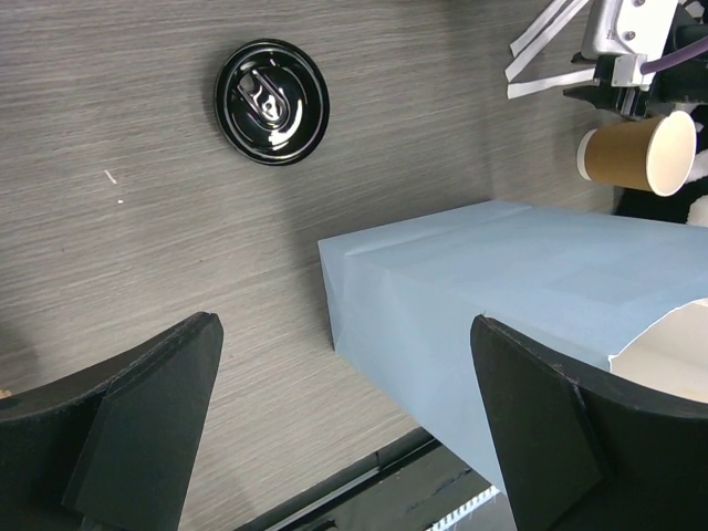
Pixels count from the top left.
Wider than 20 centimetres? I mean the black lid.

no

